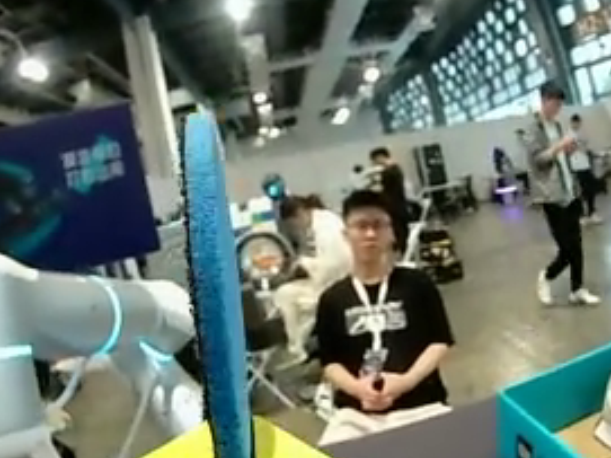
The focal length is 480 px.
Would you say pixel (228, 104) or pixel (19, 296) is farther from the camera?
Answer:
pixel (228, 104)
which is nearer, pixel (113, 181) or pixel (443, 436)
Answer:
pixel (443, 436)
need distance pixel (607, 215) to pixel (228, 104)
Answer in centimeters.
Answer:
~595 cm
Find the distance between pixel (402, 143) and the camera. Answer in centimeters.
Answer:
~714 cm
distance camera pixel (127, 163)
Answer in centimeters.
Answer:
~180 cm
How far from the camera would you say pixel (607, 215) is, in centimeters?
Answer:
~593 cm
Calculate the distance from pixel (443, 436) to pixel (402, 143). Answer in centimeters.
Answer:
~661 cm
